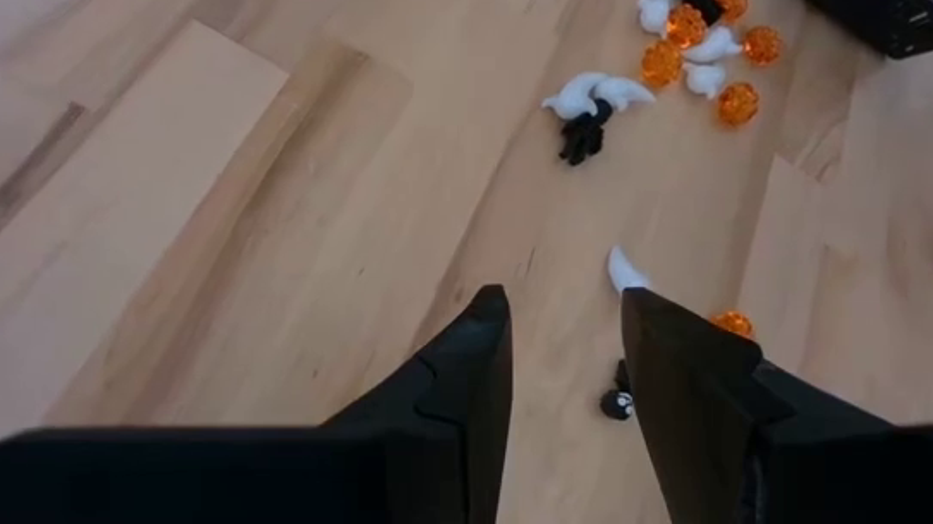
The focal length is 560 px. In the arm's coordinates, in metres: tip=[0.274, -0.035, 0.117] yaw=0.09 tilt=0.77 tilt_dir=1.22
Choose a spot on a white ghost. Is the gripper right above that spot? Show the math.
White ghost: pixel (719, 45)
Where the gripper would land: (432, 364)
Error right in the image ≈ 0.146 m
Error up in the image ≈ 0.174 m
Image right, in the arm's axes = (cos(yaw), sin(yaw)) = (cos(0.09), sin(0.09)) = (0.996, 0.090)
Image up, in the arm's axes = (-sin(yaw), cos(yaw)) = (-0.090, 0.996)
Move = error right × image right + error up × image up = 0.146 × (0.996, 0.090) + 0.174 × (-0.090, 0.996) = (0.130, 0.186) m
New position = tip + move = (0.274, -0.035) + (0.130, 0.186) = (0.404, 0.151) m
Length of the move = √(0.130² + 0.186²) = 0.227 m
Lined up (within 0.02 m)? 0.227 ≥ 0.02, so no
